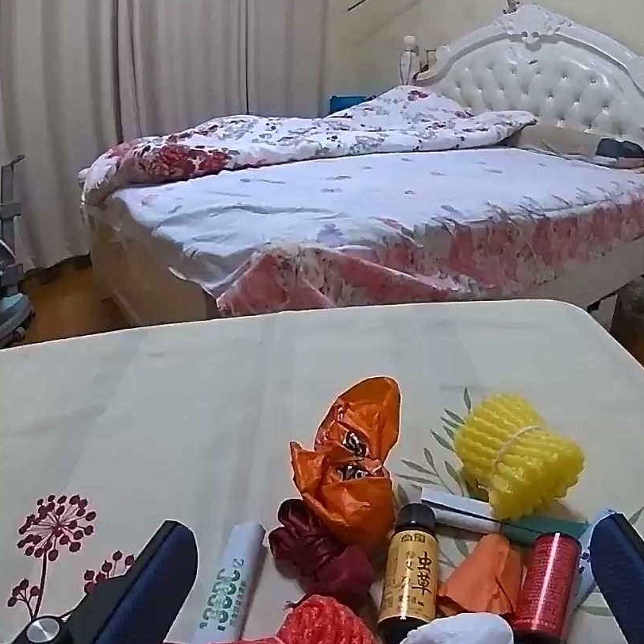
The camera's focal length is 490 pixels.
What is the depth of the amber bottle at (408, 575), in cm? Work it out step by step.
Physical size: about 2.4 cm
Edge pixels: (384, 574), (438, 578)
Size in pixels = sqrt((438 - 384)^2 + (578 - 574)^2) = 54 px
Distance = focal length * physical size / size in pixels = 490 * 2.4 / 54 = 21.8 cm
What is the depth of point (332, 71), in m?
2.87
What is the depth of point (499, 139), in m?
1.83
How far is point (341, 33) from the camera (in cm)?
274.8
